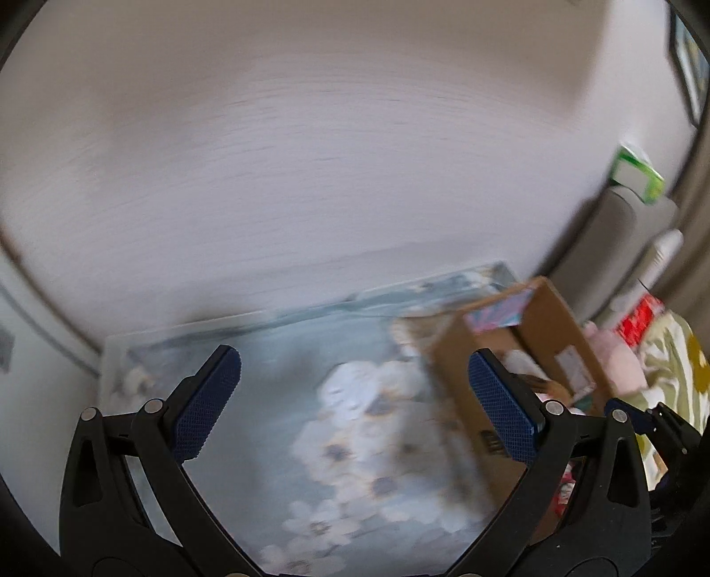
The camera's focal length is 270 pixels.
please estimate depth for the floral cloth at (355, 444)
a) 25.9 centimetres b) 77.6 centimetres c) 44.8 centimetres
a)
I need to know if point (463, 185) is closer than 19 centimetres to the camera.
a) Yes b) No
b)
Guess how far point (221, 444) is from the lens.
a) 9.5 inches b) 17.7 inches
a)
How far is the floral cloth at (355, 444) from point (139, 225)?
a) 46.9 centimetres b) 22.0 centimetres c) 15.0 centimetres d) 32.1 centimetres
d)
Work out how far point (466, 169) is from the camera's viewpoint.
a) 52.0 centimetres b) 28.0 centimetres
b)
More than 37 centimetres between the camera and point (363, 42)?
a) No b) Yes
a)
